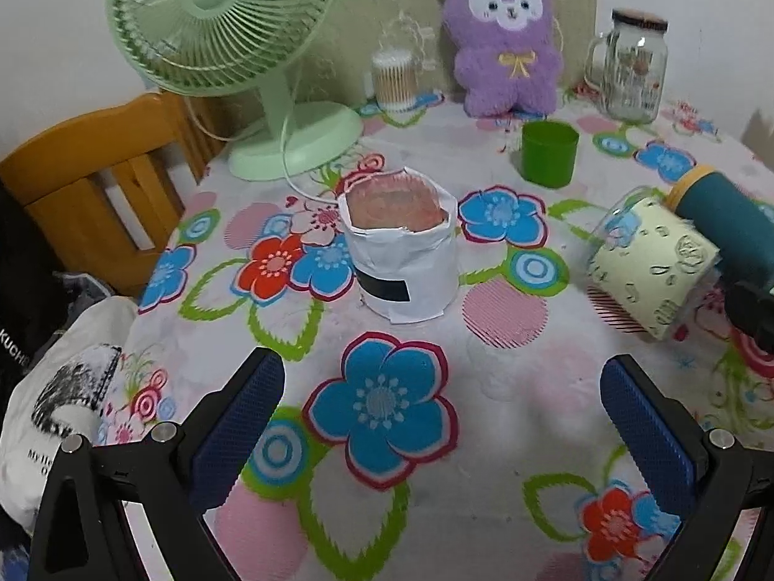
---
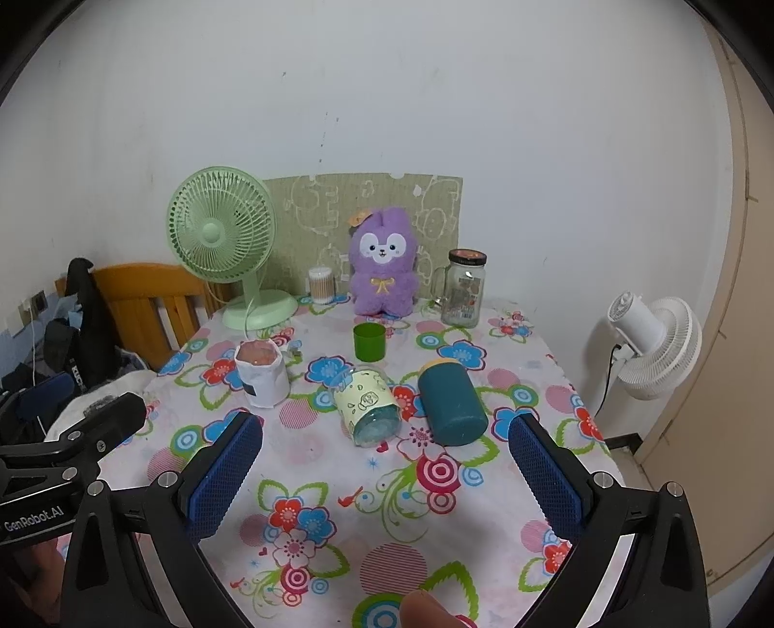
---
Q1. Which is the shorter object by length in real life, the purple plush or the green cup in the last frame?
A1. green cup

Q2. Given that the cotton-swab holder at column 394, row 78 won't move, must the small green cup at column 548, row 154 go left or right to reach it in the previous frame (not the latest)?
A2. left

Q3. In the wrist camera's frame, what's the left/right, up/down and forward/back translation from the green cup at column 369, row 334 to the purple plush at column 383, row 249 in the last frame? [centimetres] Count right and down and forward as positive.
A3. +2.2, -16.5, +7.8

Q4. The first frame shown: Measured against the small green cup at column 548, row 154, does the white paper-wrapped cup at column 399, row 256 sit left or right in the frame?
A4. left

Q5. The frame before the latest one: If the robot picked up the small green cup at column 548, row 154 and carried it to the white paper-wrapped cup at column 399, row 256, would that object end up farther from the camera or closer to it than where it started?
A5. closer

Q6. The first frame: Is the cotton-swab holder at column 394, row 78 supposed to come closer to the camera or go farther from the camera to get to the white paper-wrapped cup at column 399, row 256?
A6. closer

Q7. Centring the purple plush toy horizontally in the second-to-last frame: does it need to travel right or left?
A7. left

